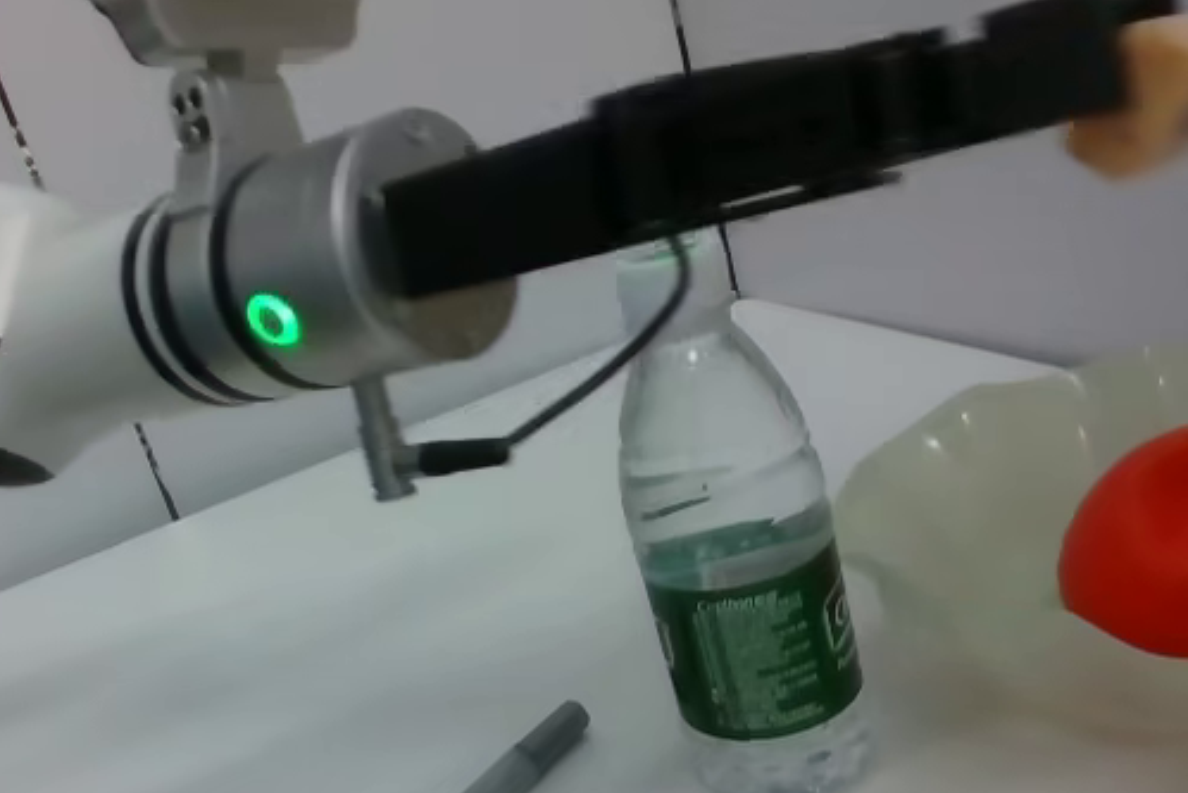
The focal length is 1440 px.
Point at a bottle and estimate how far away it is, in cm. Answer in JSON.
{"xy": [724, 491], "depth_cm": 41.8}
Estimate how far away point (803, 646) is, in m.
0.432
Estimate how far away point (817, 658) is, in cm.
43.5
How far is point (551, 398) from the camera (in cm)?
89.3
